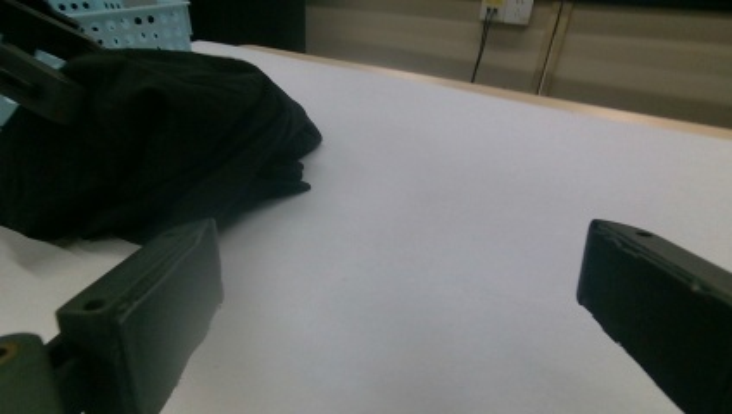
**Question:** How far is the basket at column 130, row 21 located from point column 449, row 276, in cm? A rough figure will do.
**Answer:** 42 cm.

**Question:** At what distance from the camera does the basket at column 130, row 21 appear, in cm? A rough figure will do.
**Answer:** 39 cm.

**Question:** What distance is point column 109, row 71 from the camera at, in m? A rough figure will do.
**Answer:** 0.20 m.

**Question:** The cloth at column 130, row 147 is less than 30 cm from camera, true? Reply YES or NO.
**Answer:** YES.

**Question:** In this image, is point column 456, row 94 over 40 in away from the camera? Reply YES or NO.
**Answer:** NO.

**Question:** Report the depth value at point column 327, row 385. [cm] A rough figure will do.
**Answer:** 15 cm.

